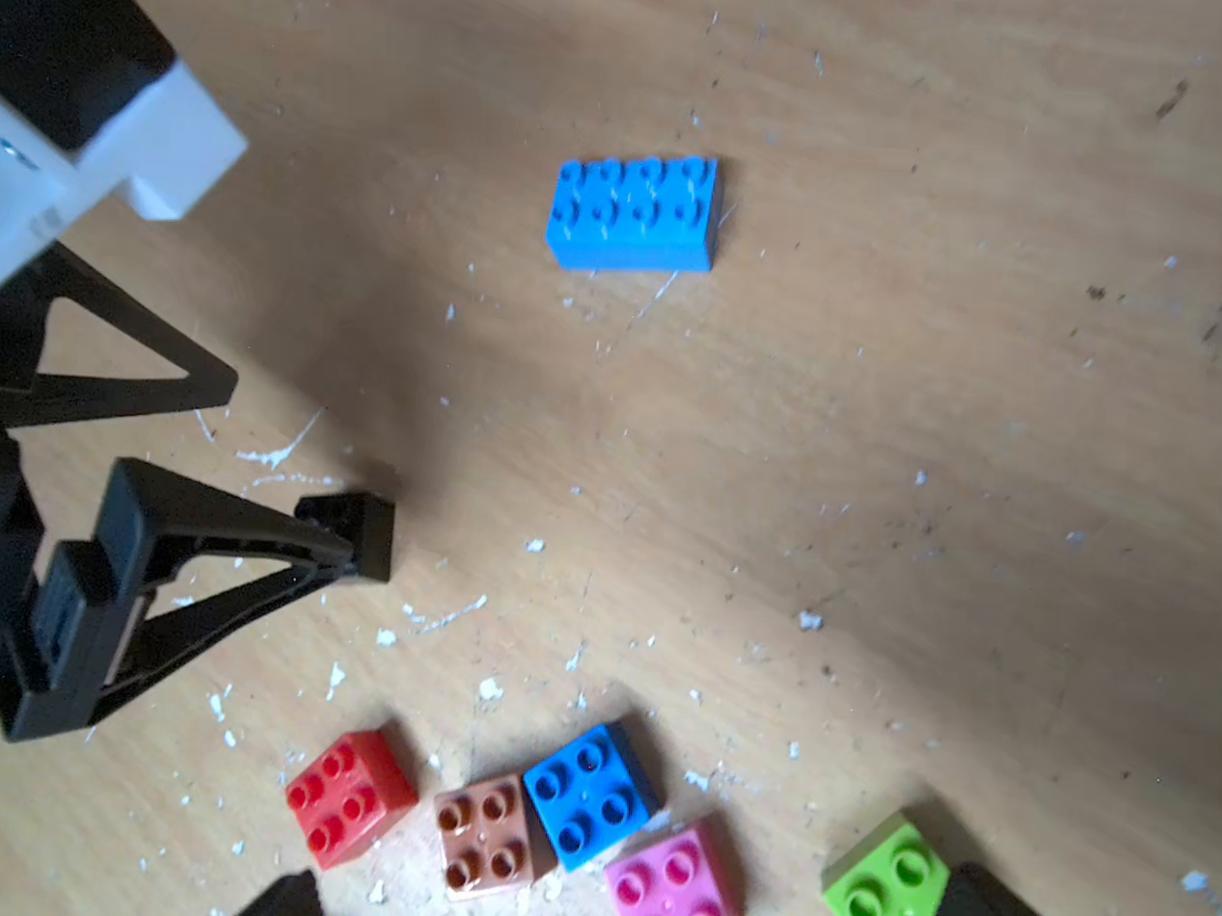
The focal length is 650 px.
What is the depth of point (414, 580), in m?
0.259
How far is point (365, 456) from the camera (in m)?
0.277
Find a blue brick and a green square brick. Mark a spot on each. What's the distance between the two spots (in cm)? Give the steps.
Blue brick: pixel (631, 213), depth ≈ 24.1 cm
Green square brick: pixel (882, 888), depth ≈ 17.7 cm
Offset in the image plane ≈ 21.2 cm
Depth offset = 24.1 - 17.7 = 6.4 cm
Distance = √(offset in the image plane² + depth offset²) = √(21.2² + 6.4²) = 22.1 cm
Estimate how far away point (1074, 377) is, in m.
0.209
